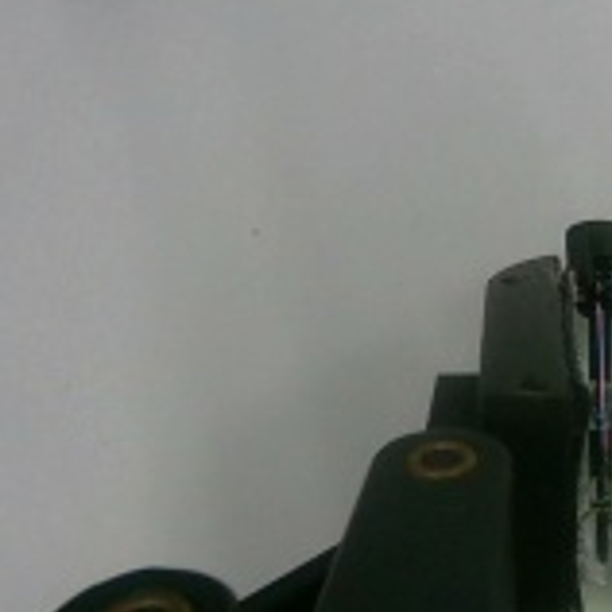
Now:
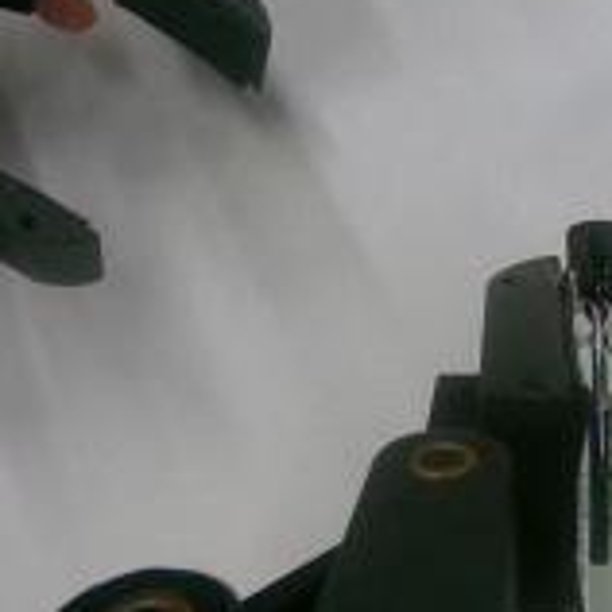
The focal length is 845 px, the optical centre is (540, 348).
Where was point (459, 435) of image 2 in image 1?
on the gripper
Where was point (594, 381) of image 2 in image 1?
moved
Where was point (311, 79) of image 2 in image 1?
out of view
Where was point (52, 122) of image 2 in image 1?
out of view
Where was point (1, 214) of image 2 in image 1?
out of view
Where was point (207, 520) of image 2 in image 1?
[427, 103]
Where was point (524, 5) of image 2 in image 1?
out of view
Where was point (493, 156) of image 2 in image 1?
out of view
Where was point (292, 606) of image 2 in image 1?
on the gripper
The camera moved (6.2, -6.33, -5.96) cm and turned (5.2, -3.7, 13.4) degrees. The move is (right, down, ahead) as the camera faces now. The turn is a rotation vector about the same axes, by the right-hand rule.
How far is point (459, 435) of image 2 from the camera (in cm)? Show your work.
Match in image 1: it moves with the camera, so can't triangulate
Estimated depth ≈ 7.7 cm
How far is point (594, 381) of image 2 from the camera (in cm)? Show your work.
Match in image 1: it moved, so can't triangulate
Estimated depth ≈ 9.9 cm
